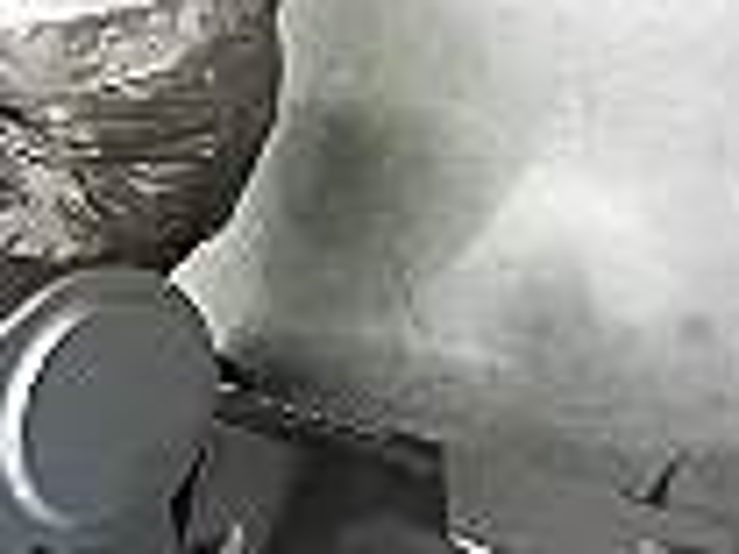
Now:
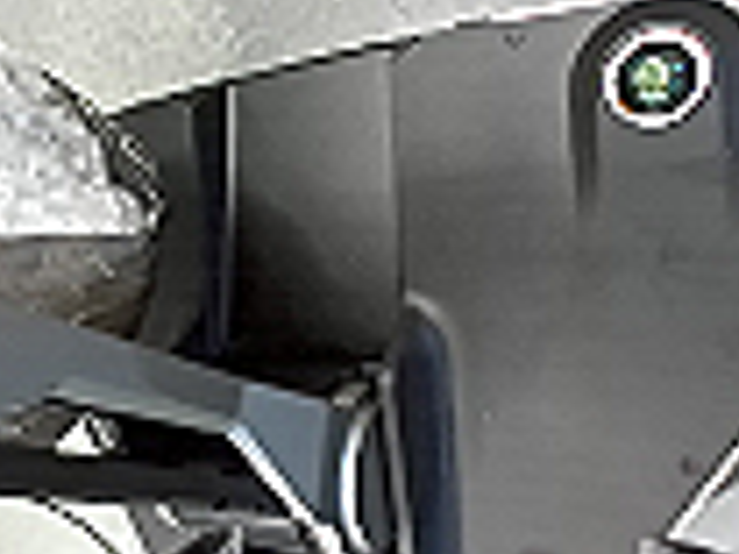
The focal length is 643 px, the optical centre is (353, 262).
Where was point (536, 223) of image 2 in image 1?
out of view
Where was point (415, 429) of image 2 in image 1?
out of view
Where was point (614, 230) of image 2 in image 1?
out of view
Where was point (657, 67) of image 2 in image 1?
out of view
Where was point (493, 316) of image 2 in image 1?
out of view
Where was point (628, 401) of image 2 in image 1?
out of view
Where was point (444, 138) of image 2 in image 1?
out of view
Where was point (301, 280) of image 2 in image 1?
out of view
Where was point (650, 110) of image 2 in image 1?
out of view
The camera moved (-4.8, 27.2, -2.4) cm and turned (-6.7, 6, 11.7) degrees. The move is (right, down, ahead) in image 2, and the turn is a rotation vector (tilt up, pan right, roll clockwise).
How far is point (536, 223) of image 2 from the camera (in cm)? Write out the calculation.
Same point in image 1: out of view, so can't triangulate
Depth by eye ≈ 41.1 cm
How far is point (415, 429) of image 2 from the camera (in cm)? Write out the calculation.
Same point in image 1: out of view, so can't triangulate
Depth by eye ≈ 44.2 cm
